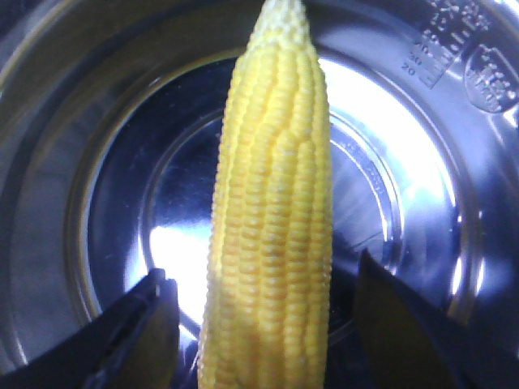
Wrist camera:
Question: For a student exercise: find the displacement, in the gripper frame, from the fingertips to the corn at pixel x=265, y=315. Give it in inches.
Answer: 0.0 to the left / 0.0 down / 0.3 back

